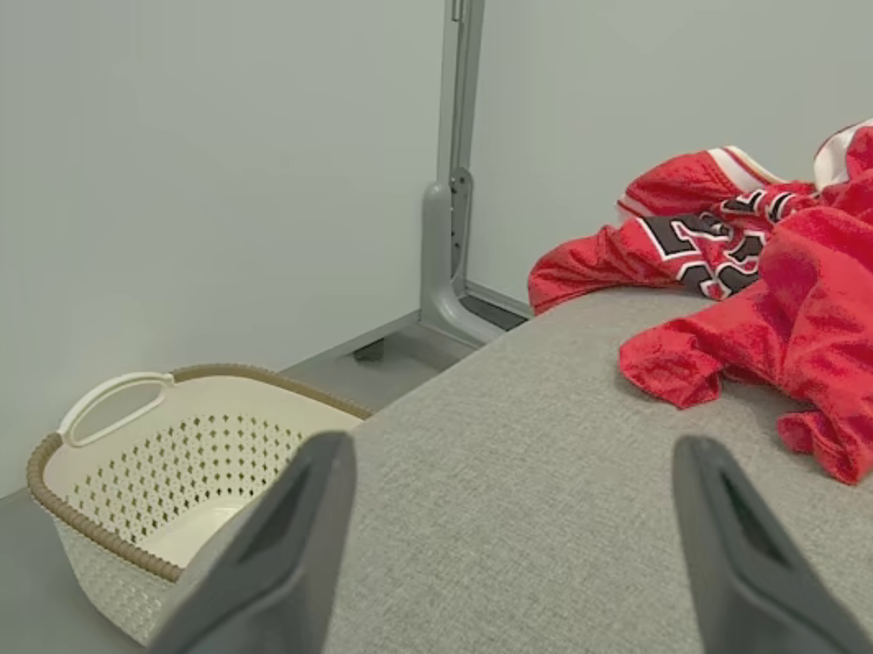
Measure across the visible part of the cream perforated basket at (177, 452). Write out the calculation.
Real span ≈ 24.1 cm
Edge pixels: (70, 562), (260, 369)
Span in the image = √((260 - 70)² + (562 - 369)²) = 271 px
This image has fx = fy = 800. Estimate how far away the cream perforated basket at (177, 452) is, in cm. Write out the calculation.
Depth = focal length × real span / span in the image = 800 × 24.1 / 271 = 71.1 cm
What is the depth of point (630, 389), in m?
0.38
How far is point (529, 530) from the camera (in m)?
0.30
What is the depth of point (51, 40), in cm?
57.1
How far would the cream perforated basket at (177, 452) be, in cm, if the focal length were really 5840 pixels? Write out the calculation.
Depth = focal length × real span / span in the image = 5840 × 24.1 / 271 = 519.4 cm
